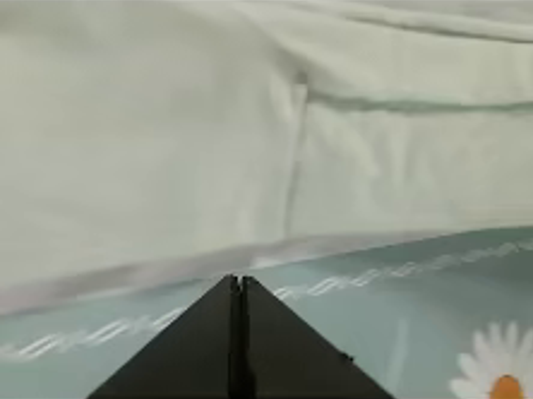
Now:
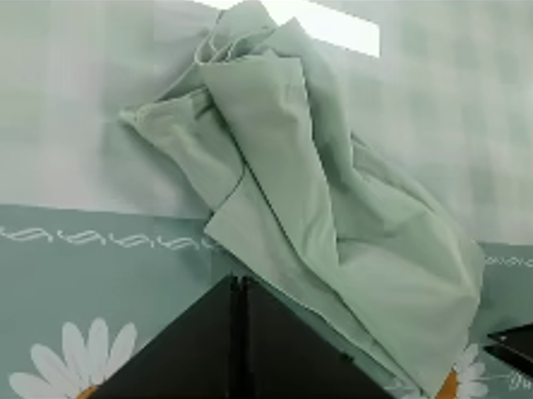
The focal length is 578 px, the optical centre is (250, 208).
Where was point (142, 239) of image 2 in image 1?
[128, 321]
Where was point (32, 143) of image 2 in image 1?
out of view
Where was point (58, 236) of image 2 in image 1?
[15, 346]
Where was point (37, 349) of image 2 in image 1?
out of view
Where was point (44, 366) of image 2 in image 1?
out of view
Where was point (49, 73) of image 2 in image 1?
out of view
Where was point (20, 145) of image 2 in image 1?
out of view
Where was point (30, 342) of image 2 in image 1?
out of view
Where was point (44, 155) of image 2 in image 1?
out of view
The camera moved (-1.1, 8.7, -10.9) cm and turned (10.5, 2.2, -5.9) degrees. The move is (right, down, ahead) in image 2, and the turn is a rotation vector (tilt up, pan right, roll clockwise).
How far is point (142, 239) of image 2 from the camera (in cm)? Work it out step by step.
In image 1: (128, 321)
Lens distortion: small
Without the rotation = (128, 321) rotated by (-10.5, -2.2, 5.9) degrees = (80, 422)
Disparity in y = 422 - 239 = 183 px
Pixels from centre = 422 - 208 = 214 px
Depth = (focal length * move down - pixels from centre * move ahead) / disparity = (578 * 8.7 - 214 * (-10.9)) / 183 = (5028.6 - (-2332.6)) / 183 = 7361.2 / 183 = 40.2 cm
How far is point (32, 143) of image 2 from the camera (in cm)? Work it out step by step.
In image 1: out of view, so can't triangulate
Depth ~ 37.7 cm
